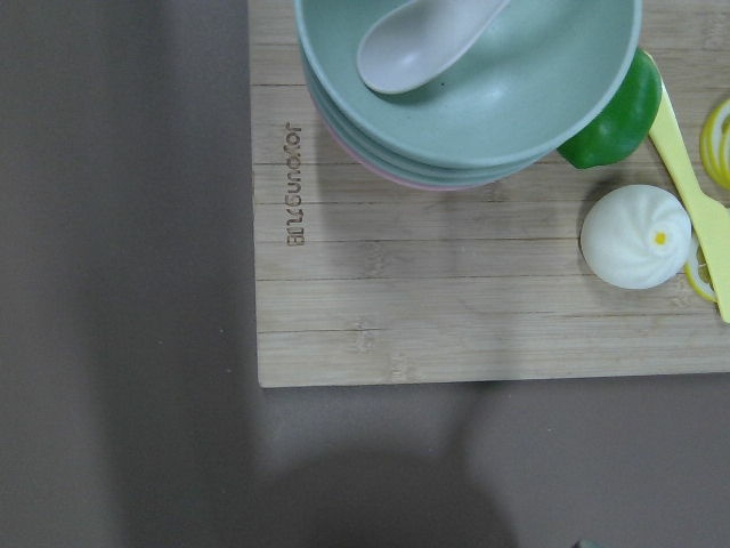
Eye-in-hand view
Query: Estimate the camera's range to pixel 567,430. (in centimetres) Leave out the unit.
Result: 33.8
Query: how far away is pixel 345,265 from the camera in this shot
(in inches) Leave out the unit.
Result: 12.2
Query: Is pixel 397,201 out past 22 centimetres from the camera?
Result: Yes.
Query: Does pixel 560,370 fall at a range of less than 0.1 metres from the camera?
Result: No.
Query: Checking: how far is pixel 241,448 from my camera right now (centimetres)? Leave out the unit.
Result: 33.0
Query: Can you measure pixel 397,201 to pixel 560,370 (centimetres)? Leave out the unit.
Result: 14.4
